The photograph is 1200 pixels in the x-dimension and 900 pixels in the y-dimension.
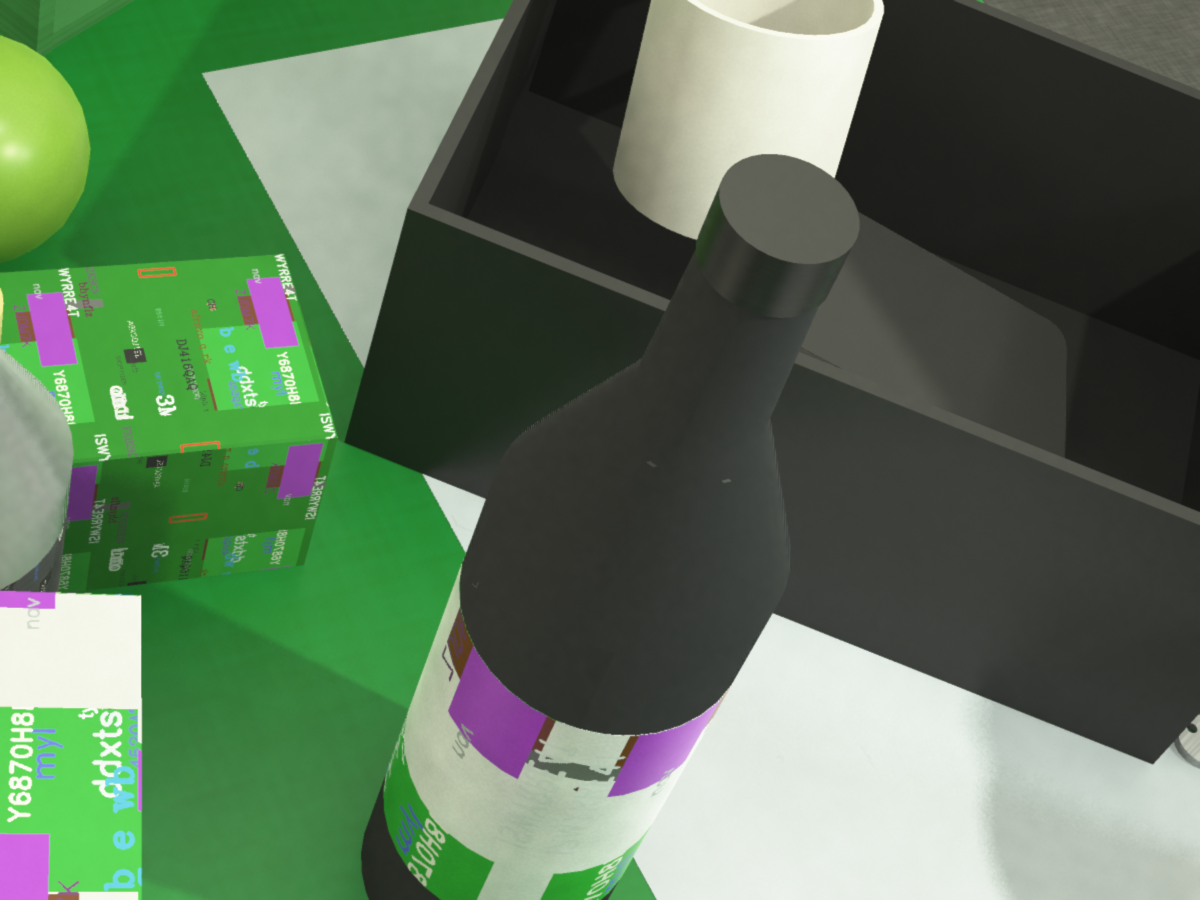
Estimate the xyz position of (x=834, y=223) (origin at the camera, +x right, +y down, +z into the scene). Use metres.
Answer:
(0.048, -0.046, 0.459)

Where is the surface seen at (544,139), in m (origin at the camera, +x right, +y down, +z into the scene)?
(-0.022, -0.121, 0.880)

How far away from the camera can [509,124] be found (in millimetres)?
867

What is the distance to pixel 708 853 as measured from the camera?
0.712 m

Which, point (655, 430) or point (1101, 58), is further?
point (1101, 58)

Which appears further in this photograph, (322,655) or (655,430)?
(322,655)

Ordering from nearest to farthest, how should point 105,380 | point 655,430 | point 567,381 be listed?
point 655,430, point 105,380, point 567,381

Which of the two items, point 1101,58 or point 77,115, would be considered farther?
point 1101,58

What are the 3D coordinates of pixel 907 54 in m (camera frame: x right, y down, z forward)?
(0.113, -0.146, 0.829)

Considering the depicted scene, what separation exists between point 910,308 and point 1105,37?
1371 millimetres

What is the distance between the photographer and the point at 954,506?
2.324ft

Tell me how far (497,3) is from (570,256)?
140 millimetres

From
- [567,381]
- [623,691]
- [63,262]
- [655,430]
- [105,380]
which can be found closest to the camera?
[655,430]

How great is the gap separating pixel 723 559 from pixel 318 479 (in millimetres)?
218

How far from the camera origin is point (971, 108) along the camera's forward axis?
83.9 cm

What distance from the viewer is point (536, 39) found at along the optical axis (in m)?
0.836

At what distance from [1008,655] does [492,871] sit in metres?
0.223

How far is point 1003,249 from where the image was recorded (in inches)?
34.83

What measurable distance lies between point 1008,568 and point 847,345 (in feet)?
0.345

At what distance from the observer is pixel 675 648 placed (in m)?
0.524

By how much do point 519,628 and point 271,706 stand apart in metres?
0.193

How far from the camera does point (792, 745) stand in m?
0.744

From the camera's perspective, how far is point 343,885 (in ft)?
2.213
